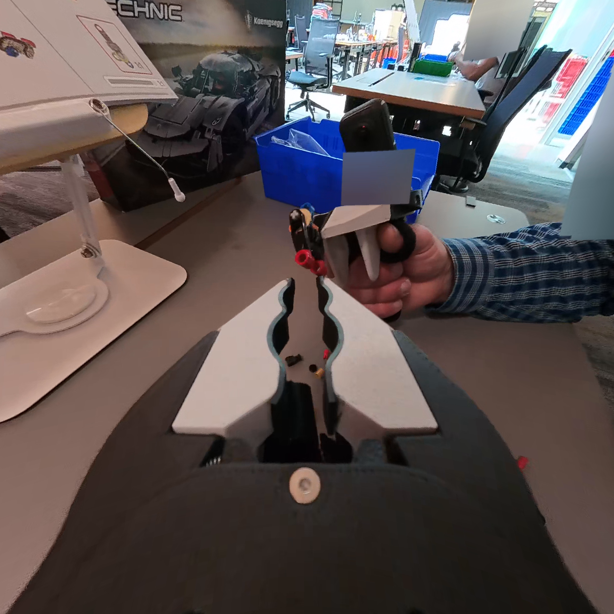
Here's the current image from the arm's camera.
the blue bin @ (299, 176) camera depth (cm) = 43.7
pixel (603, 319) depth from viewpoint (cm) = 145.8
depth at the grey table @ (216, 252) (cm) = 37.9
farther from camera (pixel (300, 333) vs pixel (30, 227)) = pixel (30, 227)
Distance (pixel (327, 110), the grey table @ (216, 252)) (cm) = 428.1
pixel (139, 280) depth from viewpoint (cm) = 32.3
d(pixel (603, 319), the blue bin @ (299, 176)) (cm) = 199.7
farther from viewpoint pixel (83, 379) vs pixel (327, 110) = pixel (327, 110)
